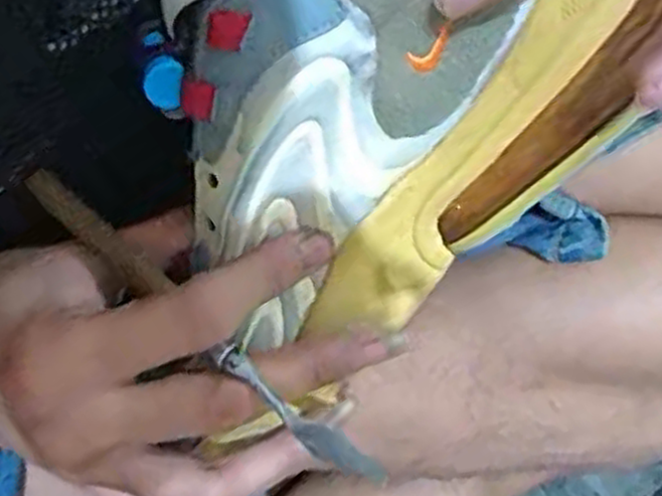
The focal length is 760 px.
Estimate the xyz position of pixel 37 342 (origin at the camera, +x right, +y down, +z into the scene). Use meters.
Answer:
(-0.080, 0.026, 0.210)

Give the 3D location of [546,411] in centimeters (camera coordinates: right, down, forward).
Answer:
(8.4, 6.3, 29.4)

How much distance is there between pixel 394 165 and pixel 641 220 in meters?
0.106

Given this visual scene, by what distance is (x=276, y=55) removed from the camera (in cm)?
20.6

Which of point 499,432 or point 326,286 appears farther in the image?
point 499,432

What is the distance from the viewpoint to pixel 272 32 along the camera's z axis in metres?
0.204

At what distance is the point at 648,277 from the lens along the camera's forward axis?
0.879ft

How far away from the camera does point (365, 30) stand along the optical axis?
0.201m

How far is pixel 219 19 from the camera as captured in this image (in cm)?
20.5

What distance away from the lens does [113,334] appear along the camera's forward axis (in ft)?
0.703

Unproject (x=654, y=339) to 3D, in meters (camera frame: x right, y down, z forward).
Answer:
(0.115, 0.033, 0.268)

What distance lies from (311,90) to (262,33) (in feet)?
0.067

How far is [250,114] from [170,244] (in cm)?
6.1

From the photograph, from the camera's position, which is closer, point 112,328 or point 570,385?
point 112,328

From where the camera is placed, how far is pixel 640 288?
26.8 cm

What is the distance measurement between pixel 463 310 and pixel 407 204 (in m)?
0.071

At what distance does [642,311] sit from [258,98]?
0.157 meters

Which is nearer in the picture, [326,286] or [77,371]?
[77,371]

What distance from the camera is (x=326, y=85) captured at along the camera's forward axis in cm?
21.1

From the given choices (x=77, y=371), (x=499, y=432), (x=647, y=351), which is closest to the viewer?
(x=77, y=371)

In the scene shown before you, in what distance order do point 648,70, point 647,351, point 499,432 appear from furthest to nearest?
1. point 499,432
2. point 647,351
3. point 648,70

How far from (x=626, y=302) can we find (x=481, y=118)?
0.310ft

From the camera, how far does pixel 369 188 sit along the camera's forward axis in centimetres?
23.4
